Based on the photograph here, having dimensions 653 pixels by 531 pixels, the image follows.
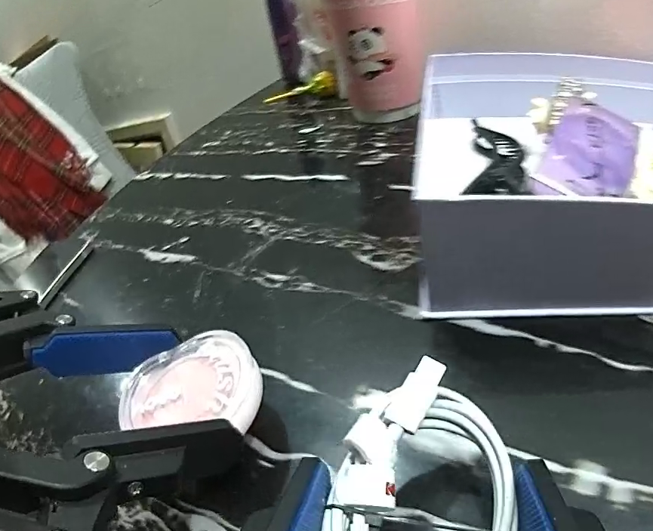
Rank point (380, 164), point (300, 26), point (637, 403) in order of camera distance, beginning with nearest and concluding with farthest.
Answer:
1. point (637, 403)
2. point (380, 164)
3. point (300, 26)

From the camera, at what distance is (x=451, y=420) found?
12.2cm

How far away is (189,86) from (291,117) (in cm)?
56.3

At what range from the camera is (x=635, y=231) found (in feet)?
0.461

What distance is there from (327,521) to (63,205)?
3.043 ft

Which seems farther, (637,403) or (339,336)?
(339,336)

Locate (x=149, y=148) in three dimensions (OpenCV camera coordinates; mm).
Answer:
(-421, -282, 1021)

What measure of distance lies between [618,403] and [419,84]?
1.005 feet

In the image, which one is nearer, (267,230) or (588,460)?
(588,460)

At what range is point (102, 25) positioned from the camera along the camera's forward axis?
898mm

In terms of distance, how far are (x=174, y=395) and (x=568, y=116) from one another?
0.239 meters

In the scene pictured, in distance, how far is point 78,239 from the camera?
1.112 feet

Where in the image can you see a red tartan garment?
(17, 162)

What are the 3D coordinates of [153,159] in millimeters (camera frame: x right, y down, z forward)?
(-413, -257, 1032)

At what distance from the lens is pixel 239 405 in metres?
0.142

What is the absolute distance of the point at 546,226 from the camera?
5.90 inches

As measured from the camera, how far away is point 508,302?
0.587ft

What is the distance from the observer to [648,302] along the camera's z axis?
6.29 inches
